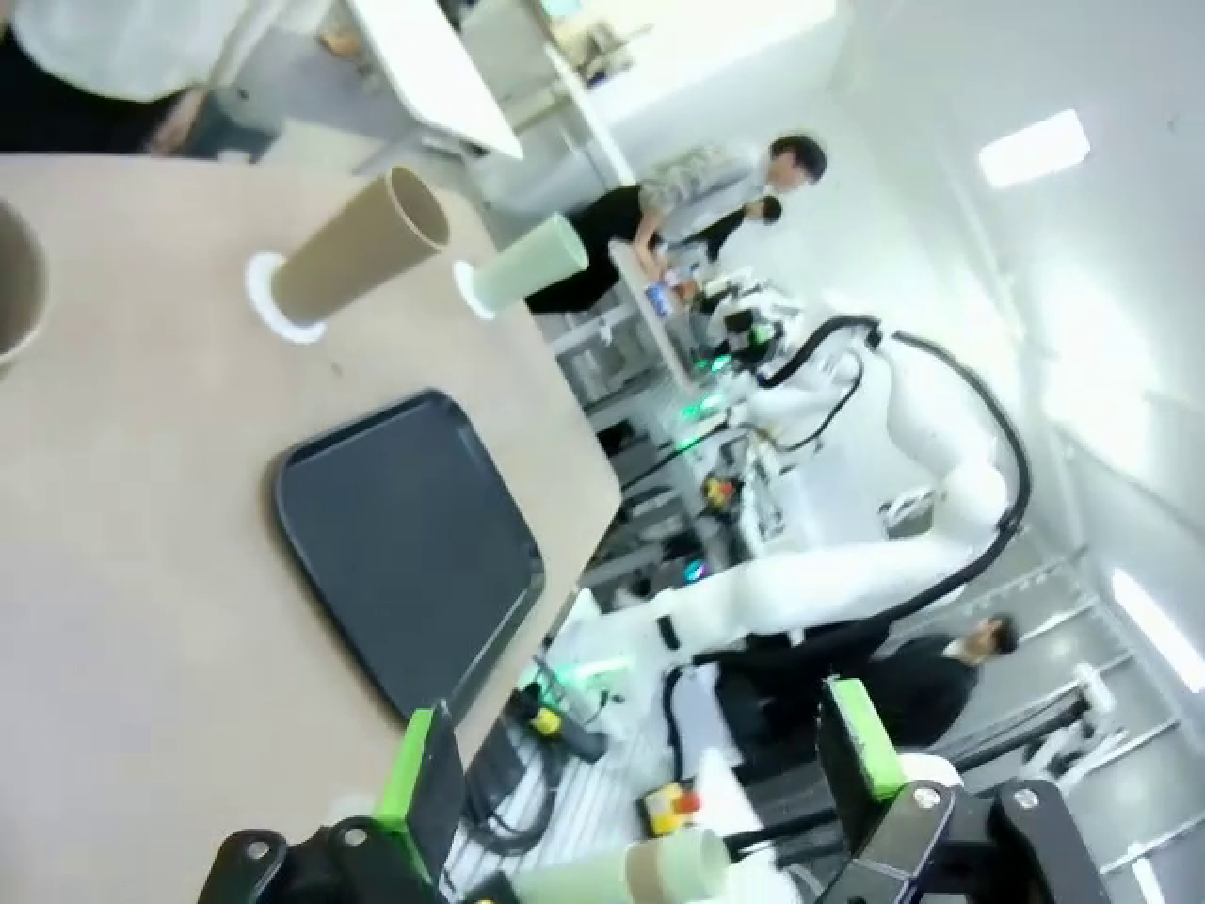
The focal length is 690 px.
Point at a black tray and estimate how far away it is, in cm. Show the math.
Position in the image: (411, 541)
Endpoints: (348, 425), (485, 676)
Apparent size = √((485 - 348)² + (676 - 425)²) = 286 px
Actual size ≈ 26.3 cm
Depth = focal length · actual size / apparent size = 690 · 26.3 / 286 = 63.5 cm
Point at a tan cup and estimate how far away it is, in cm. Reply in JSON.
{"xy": [390, 226], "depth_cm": 50.5}
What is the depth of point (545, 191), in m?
3.853
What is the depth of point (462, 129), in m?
1.272
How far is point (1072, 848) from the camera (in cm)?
6.8
